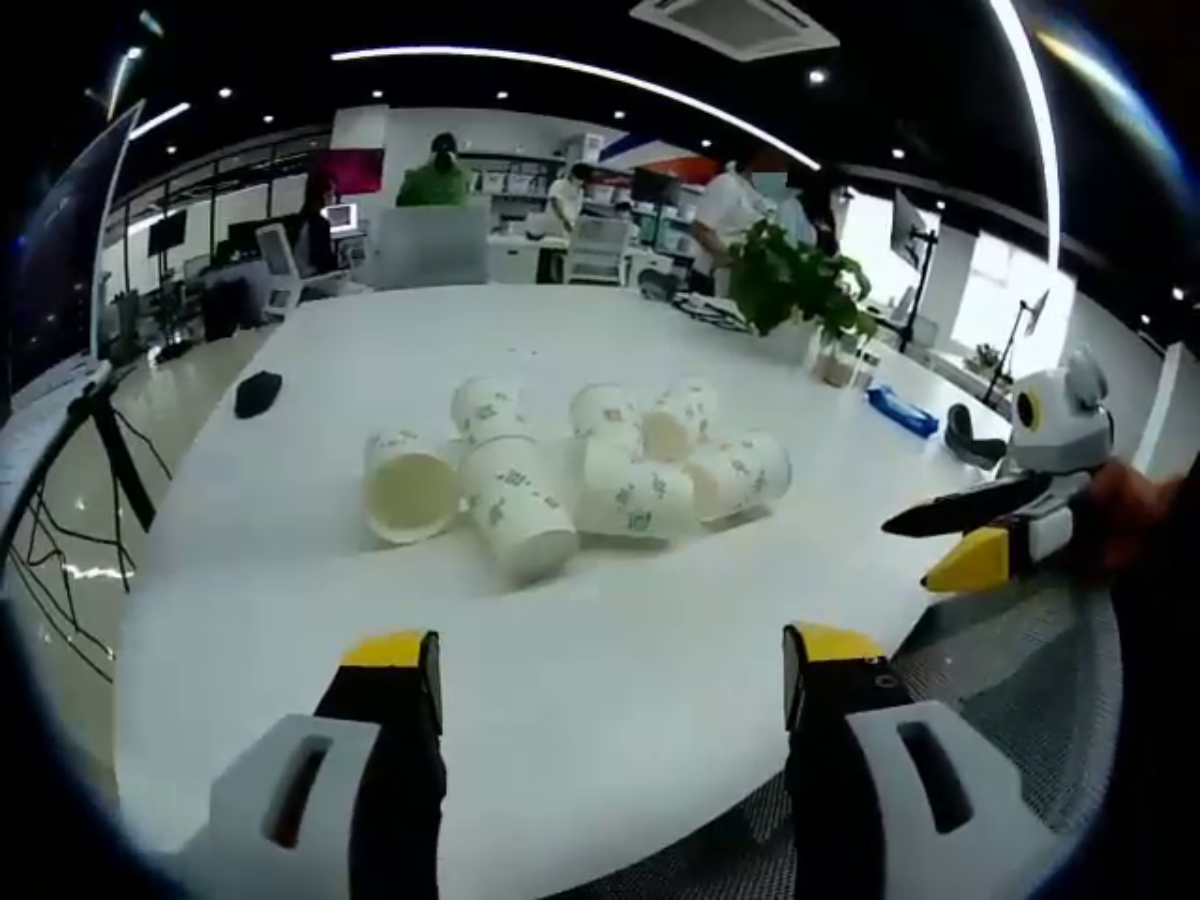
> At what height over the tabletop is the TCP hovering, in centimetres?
11.8
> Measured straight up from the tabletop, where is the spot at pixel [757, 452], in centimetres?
6.3
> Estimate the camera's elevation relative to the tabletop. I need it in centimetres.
22.8
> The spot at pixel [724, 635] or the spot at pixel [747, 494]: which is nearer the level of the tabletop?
spot at pixel [724, 635]
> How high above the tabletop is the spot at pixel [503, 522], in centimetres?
4.9
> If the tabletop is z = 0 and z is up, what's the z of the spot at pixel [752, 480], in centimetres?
5.0
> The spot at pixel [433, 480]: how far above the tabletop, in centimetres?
5.1
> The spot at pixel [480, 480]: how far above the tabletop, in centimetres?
5.4
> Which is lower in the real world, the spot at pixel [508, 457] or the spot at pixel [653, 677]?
spot at pixel [653, 677]
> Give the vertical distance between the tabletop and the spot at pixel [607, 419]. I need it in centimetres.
6.0
